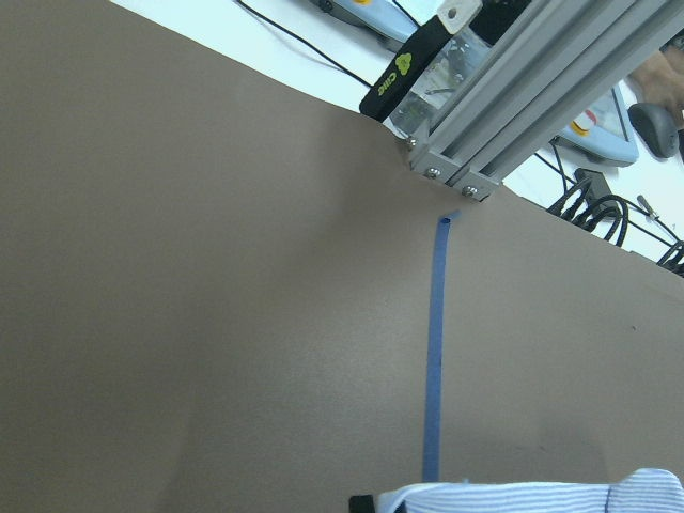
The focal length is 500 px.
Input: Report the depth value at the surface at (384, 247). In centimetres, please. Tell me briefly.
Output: Roughly 31.1 cm from the viewpoint.
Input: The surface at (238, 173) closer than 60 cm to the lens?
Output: yes
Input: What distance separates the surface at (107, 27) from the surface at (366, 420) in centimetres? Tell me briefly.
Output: I'd say 27.2 cm.
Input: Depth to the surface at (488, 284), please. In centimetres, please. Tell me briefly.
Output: 33.7 cm.
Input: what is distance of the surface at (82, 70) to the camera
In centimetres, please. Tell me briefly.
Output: Roughly 27.5 cm from the viewpoint.
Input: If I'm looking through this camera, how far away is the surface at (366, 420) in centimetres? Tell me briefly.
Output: That's 24.9 cm.
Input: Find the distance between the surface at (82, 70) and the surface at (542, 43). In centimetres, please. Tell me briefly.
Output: It's about 25.0 cm.
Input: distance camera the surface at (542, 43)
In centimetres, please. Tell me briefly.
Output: Somewhere near 26.1 cm.
